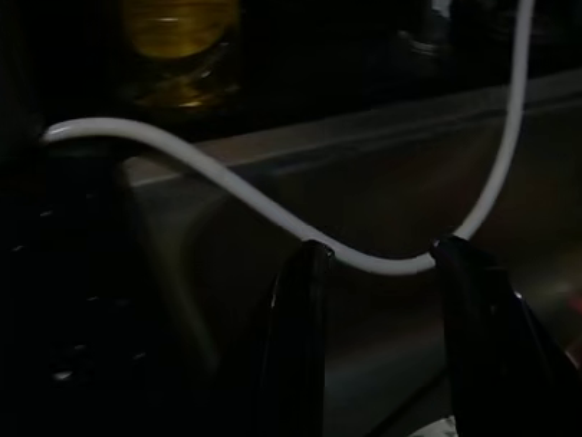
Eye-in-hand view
what is distance of the spot at pixel 173,213 to the camera
Answer in centimeters. 31.7
Range to the spot at pixel 431,71 (centimeters)? 41.5
Say the depth of the spot at pixel 296,239. Answer in centimeters. 36.0
What's the 3D distance the spot at pixel 431,71 to the spot at pixel 173,213 (centimeters)? 22.0
Tell me the distance from the viewpoint to the spot at pixel 450,292. Answer in centimeters. 9.2
How far is the spot at pixel 428,53 away from the spot at pixel 450,292 (centimeters)? 37.6
Give me the depth of the spot at pixel 13,158. Answer in centimeters. 29.8
Is the spot at pixel 428,53 further back in the scene than the spot at pixel 158,171? Write 1 for yes and 0 for no. 1
